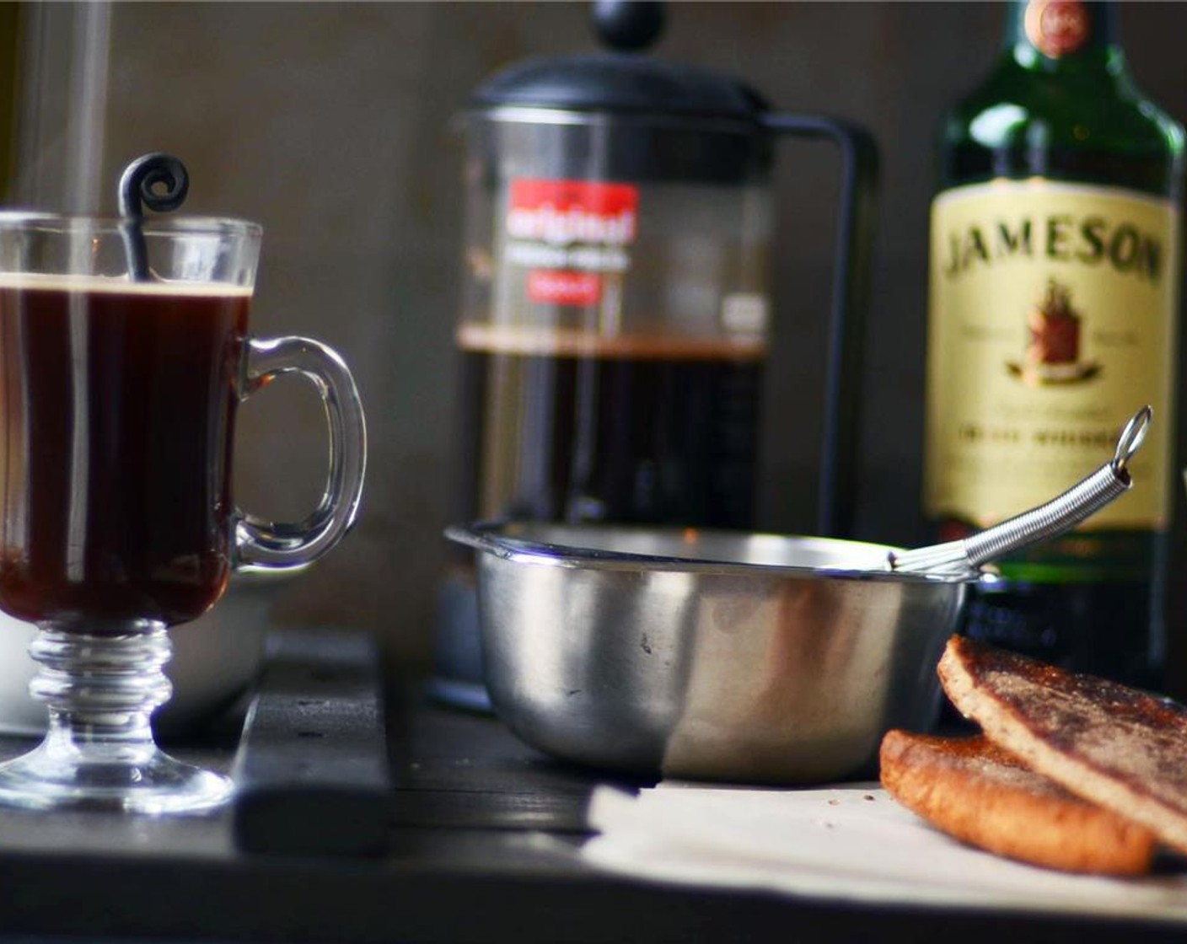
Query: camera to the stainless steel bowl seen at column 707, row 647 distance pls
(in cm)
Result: Around 66.4 centimetres.
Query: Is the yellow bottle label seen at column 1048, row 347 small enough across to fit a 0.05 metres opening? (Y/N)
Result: N.
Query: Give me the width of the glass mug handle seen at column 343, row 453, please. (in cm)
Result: Around 3.6 centimetres.
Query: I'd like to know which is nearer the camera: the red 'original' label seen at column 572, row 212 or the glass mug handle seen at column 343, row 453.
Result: The glass mug handle.
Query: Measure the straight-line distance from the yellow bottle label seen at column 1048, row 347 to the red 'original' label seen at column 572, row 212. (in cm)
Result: Around 15.1 centimetres.
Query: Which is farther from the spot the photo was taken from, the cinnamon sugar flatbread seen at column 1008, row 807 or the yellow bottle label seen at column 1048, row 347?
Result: The yellow bottle label.
